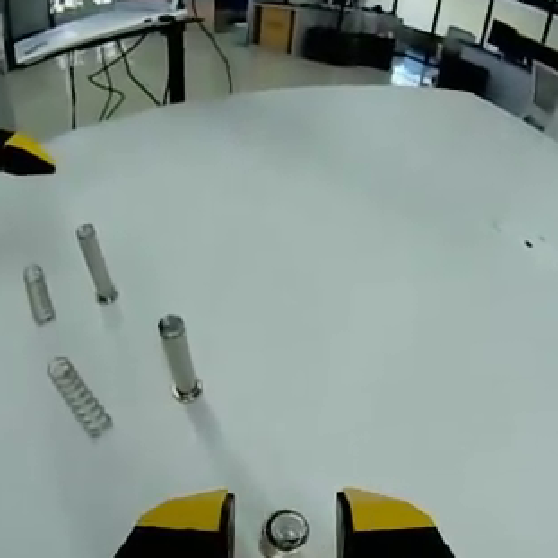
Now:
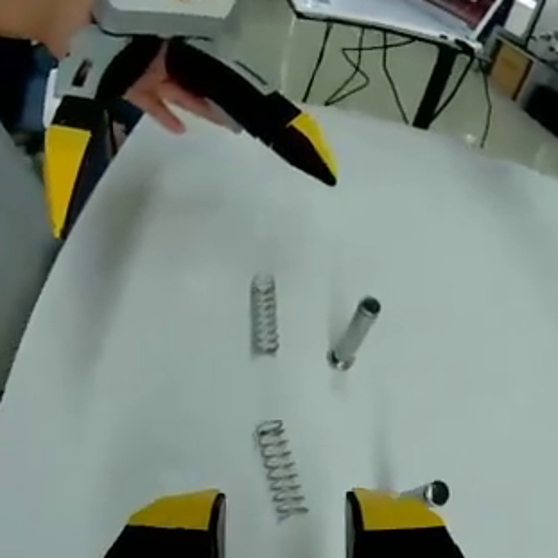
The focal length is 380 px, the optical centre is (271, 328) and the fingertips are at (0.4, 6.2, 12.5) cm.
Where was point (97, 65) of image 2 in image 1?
out of view
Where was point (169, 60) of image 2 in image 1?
out of view
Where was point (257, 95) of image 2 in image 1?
out of view
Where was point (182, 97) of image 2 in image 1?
out of view
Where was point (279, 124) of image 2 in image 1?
[0, 150]
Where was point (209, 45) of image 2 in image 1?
out of view
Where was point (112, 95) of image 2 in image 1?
out of view
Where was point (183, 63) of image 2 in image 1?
out of view
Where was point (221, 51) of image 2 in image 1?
out of view
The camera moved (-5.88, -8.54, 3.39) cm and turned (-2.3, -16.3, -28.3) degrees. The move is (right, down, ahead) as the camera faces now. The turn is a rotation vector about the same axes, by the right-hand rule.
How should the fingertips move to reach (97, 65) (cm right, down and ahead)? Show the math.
In image 1: out of view, so can't triangulate
Estimated depth ≈ 13.3 cm
Right of the camera ≈ -8.1 cm
Down from the camera ≈ -12.3 cm
From the fingertips = (right, down, depth) − fingertips = (-8.1, -12.3, 13.3) − (0.4, 6.2, 12.5) = (-8.5, -18.5, 0.8) cm
Between the fingers? no
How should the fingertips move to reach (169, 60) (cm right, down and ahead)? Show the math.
In image 1: out of view, so can't triangulate
Estimated depth ≈ 18.6 cm
Right of the camera ≈ -6.3 cm
Down from the camera ≈ -16.6 cm
From the fingertips = (right, down, depth) − fingertips = (-6.3, -16.6, 18.6) − (0.4, 6.2, 12.5) = (-6.7, -22.8, 6.1) cm
Between the fingers? no
